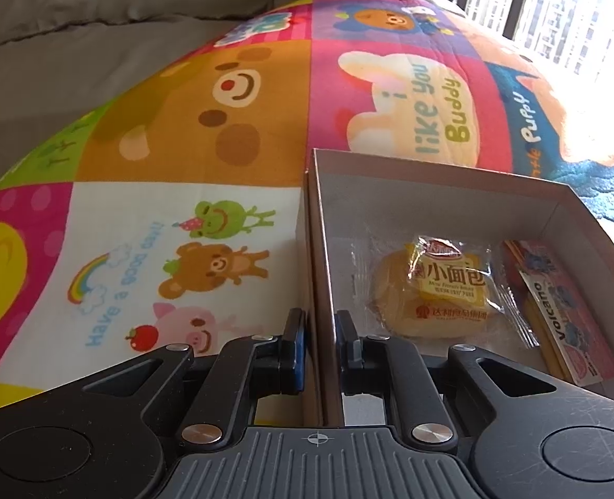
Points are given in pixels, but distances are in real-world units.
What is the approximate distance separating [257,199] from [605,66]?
262.7 cm

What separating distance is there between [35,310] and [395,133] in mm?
322

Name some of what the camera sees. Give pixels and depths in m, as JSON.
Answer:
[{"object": "red Volcano snack packet", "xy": [561, 309], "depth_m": 0.209}, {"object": "open cardboard box", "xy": [446, 189], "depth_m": 0.230}, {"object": "wrapped small bread", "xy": [435, 293], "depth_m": 0.194}, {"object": "beige sofa", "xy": [80, 37], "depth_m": 0.802}]

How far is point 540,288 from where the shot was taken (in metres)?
0.221

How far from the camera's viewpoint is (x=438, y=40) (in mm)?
403

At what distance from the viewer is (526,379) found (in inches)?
2.92

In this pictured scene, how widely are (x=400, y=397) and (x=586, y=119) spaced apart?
0.479 metres

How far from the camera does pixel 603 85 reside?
1.785 m

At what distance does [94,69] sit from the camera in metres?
0.645

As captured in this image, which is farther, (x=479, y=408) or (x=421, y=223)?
(x=421, y=223)

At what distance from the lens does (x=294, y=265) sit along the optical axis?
0.240 metres

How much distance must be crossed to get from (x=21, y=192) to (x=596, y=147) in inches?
24.07

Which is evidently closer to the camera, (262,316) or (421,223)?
(262,316)

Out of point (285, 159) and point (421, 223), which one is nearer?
point (421, 223)

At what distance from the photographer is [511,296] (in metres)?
0.226

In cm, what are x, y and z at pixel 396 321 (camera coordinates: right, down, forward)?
(4.6, 3.7, 19.8)

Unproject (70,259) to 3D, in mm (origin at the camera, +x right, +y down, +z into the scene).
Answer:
(-182, 10, 262)

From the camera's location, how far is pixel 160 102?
0.321 metres
